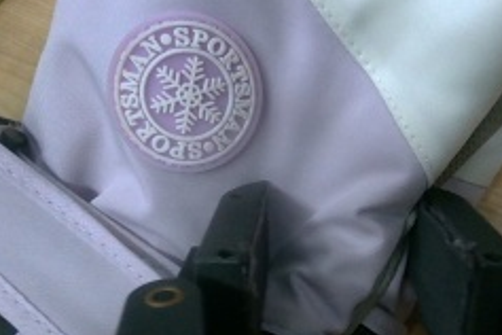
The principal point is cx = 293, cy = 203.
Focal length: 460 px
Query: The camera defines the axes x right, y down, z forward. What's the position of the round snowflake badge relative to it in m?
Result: (-0.021, -0.021, 0.090)
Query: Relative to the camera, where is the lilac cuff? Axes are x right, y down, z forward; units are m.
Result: (0.008, 0.004, 0.090)
